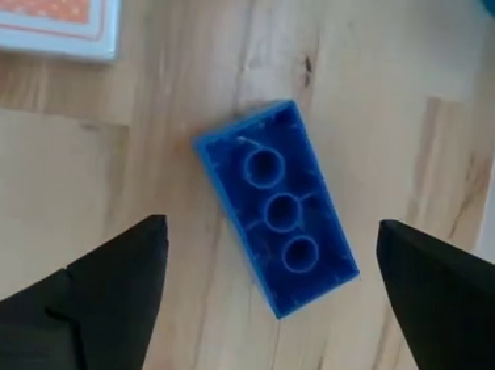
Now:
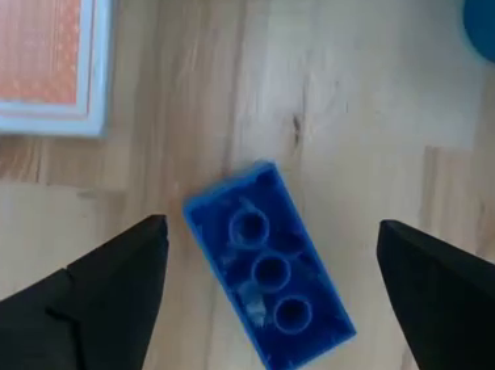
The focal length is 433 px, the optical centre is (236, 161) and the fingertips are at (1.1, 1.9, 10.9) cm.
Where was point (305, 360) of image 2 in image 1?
[309, 298]
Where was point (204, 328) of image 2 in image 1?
[207, 265]
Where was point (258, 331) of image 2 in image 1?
[265, 269]
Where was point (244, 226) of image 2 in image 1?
[257, 164]
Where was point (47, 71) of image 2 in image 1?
out of view
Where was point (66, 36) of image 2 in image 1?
out of view
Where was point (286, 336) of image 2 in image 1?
[293, 275]
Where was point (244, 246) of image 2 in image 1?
[258, 184]
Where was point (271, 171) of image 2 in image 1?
[290, 109]
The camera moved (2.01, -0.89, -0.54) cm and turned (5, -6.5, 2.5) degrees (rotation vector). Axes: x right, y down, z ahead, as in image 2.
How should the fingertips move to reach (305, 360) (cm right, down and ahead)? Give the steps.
Match in image 1: (309, 298)
Lens distortion: small
Without the rotation = (309, 298) rotated by (-5, 6.5, -2.5) degrees = (371, 341)
Shift in x = 371 - 305 = 66 px
Pixels from centre = 371 - 236 = 135 px
Depth = (focal length · move right - pixels from centre · move ahead) / shift = (433 · 2.01 - 135 · (-0.54)) / 66 = (870.33 - (-72.9)) / 66 = 943.23 / 66 = 14.3 cm
Right of the camera = (x - centre x) · depth / focal length = (305 - 236) · 14.3 / 433 = 2.3 cm
Down from the camera = (y - centre y) · depth / focal length = (360 - 161) · 14.3 / 433 = 6.6 cm
From the fingertips = (right, down, depth) - fingertips = (2.3, 6.6, 14.3) - (1.1, 1.9, 10.9) = (1.2, 4.7, 3.4) cm
Between the fingers? no
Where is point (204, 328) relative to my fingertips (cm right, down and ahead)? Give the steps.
Match in image 1: (207, 265)
Lens distortion: small
Without the rotation = (207, 265) rotated by (-5, 6.5, -2.5) degrees = (262, 306)
Shift in x = 262 - 204 = 58 px
Pixels from centre = 262 - 236 = 26 px
Depth = (focal length · move right - pixels from centre · move ahead) / shift = (433 · 2.01 - 26 · (-0.54)) / 58 = (870.33 - (-14.04)) / 58 = 884.37 / 58 = 15.2 cm
Right of the camera = (x - centre x) · depth / focal length = (204 - 236) · 15.2 / 433 = -1.1 cm
Down from the camera = (y - centre y) · depth / focal length = (328 - 161) · 15.2 / 433 = 5.9 cm
From the fingertips = (right, down, depth) - fingertips = (-1.1, 5.9, 15.2) - (1.1, 1.9, 10.9) = (-2.2, 4.0, 4.3) cm
Between the fingers? no
